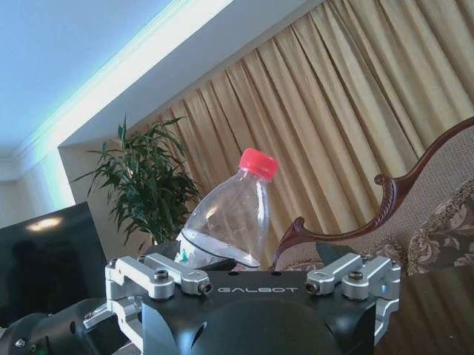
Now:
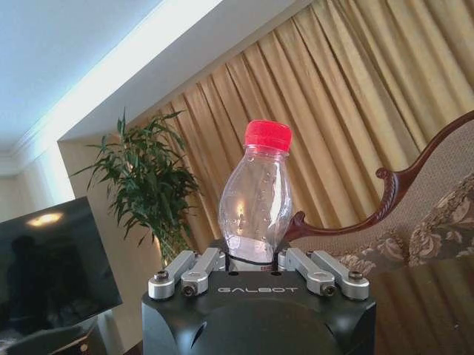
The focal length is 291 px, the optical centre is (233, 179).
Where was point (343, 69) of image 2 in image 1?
[341, 76]
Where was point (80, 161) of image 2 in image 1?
[81, 167]
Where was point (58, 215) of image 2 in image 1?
[58, 220]
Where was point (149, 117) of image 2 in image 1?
[150, 123]
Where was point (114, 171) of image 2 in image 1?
[114, 177]
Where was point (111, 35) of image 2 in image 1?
[113, 42]
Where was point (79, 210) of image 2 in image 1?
[79, 215]
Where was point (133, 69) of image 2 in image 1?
[134, 76]
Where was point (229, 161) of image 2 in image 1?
[229, 167]
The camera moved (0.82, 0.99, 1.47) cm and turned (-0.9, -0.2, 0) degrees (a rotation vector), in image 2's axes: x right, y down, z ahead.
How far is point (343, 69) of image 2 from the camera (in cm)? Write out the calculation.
In image 1: (341, 76)
Lens distortion: small
With the camera's turn undone = (341, 76) rotated by (0.9, 0.2, 0) degrees = (343, 71)
Disparity in y = 71 - 69 = 2 px, too small to triangulate
Depth by eye ~ 216.7 cm
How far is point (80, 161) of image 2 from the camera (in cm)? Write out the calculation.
In image 1: (81, 167)
Lens distortion: small
With the camera's turn undone = (81, 167) rotated by (0.9, 0.2, 0) degrees = (82, 162)
Disparity in x = 82 - 80 = 2 px, too small to triangulate
Depth by eye ~ 278.4 cm
